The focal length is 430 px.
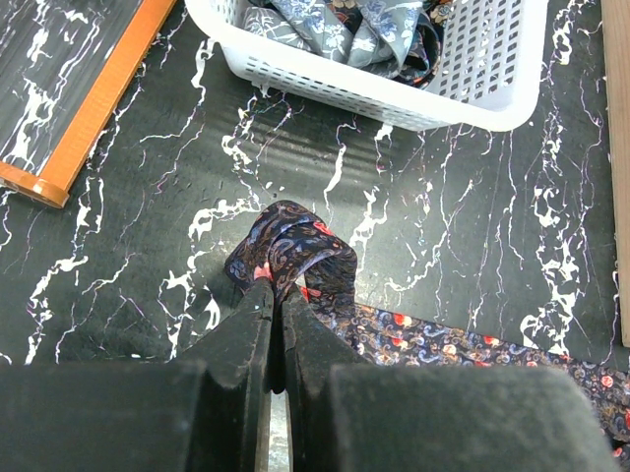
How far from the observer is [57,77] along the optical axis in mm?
322

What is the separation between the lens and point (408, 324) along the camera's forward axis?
0.379 metres

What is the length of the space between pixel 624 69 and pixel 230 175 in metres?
0.446

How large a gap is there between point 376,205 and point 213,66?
0.190m

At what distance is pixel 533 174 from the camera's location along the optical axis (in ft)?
1.477

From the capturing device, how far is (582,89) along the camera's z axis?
49.0 cm

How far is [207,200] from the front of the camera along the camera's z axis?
1.136 ft

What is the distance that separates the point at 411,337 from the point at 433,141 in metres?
0.188

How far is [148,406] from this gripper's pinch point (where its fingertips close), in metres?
0.118

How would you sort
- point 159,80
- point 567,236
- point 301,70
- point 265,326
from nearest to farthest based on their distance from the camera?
point 265,326, point 301,70, point 159,80, point 567,236

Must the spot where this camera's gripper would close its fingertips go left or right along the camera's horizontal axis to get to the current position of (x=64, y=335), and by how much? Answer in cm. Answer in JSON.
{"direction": "left", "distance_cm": 17.1}

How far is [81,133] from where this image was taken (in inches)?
11.89

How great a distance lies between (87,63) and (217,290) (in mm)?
211

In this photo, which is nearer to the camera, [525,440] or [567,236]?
[525,440]

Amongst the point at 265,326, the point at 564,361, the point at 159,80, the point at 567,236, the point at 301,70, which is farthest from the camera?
the point at 567,236

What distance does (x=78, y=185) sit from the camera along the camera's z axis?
1.043ft

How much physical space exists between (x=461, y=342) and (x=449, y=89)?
22.6cm

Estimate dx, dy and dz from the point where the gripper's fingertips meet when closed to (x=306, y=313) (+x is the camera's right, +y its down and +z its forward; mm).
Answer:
(11, 1, -39)

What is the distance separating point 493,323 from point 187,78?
1.161ft

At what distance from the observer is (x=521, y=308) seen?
1.375 ft

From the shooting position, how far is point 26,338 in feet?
0.954

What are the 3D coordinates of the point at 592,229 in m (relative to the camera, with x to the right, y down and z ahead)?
(0.287, -0.007, 0.461)

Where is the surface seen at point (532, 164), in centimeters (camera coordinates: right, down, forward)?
(22.2, -7.3, 45.2)

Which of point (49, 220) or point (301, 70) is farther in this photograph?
point (49, 220)

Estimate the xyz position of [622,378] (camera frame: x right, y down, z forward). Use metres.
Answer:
(0.303, 0.141, 0.438)

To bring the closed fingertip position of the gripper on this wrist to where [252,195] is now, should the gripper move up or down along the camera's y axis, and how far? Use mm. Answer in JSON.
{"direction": "up", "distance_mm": 54}
